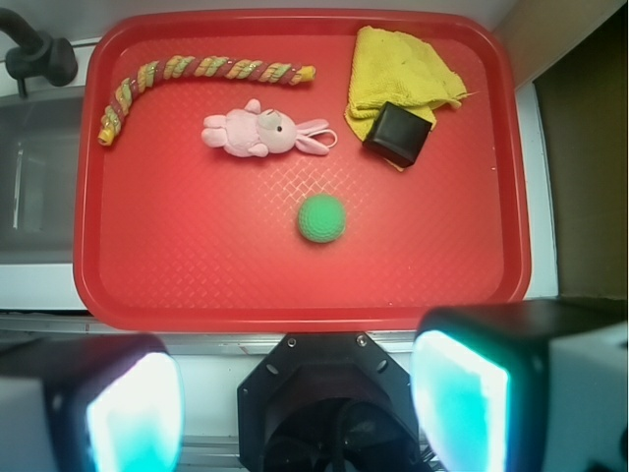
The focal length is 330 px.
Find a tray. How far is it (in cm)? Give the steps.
Pixel: (119, 285)
Opposite edges: (78, 175), (522, 166)
Size in pixels = √((522 − 78)² + (175 − 166)²) = 444 px
Real size ≈ 40.5 cm
Distance from the camera = focal length × real size / size in pixels = 330 × 40.5 / 444 = 30.1 cm
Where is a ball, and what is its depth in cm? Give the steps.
Pixel: (323, 217)
Opposite edges: (321, 194), (321, 243)
Size in pixels = 243 − 194 = 49 px
Real size ≈ 4.1 cm
Distance from the camera = focal length × real size / size in pixels = 330 × 4.1 / 49 = 27.6 cm
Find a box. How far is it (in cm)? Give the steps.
Pixel: (398, 134)
Opposite edges: (374, 123), (421, 148)
Size in pixels = √((421 − 374)² + (148 − 123)²) = 53 px
Real size ≈ 4.6 cm
Distance from the camera = focal length × real size / size in pixels = 330 × 4.6 / 53 = 28.6 cm
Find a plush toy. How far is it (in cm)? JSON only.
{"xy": [257, 134], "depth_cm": 27.1}
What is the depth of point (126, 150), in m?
0.295
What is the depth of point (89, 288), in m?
0.279
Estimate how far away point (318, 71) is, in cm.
30.3
